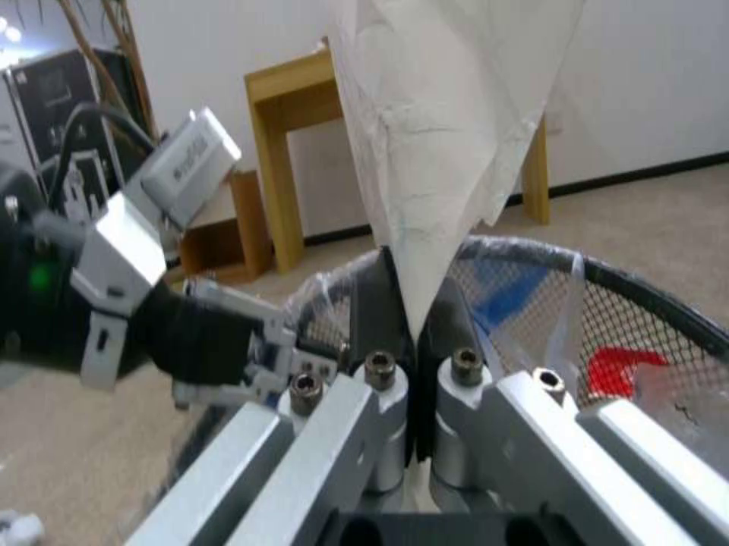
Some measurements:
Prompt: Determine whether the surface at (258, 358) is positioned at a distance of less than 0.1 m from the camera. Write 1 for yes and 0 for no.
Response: 0

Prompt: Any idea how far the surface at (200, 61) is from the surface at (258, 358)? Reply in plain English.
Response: I get 2.51 m.

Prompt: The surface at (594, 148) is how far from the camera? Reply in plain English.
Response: I'd estimate 1.98 m.

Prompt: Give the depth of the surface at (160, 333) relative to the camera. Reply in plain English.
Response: 0.16 m.

